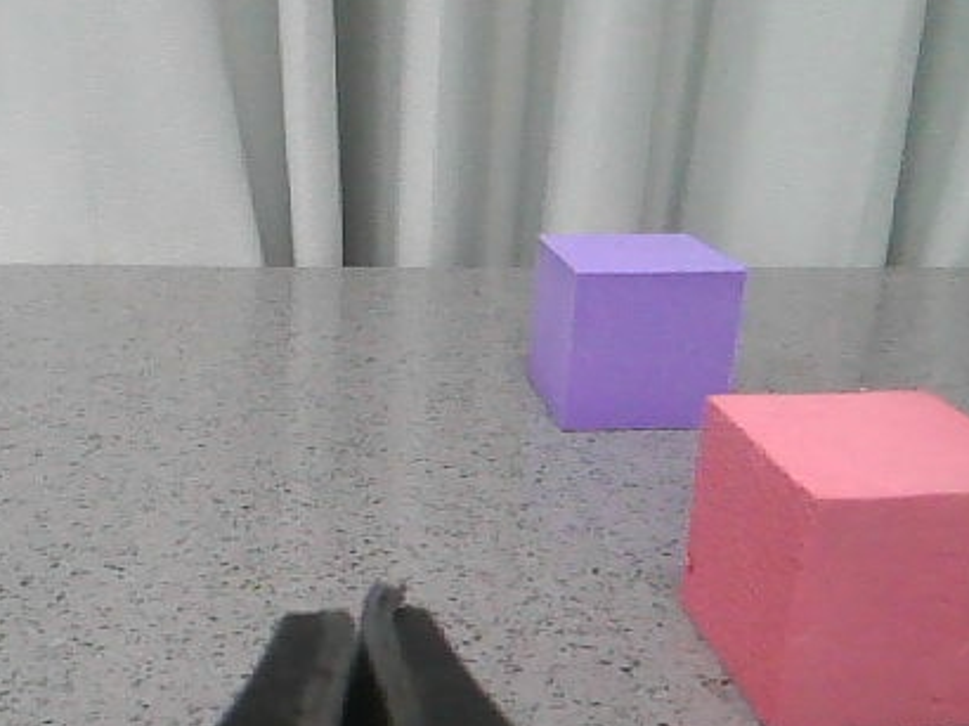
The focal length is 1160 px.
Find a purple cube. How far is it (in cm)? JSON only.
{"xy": [636, 310], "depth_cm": 40.8}
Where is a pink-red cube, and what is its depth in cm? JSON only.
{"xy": [878, 552], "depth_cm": 24.0}
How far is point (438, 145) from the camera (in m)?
0.633
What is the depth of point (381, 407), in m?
0.443
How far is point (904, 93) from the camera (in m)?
0.626
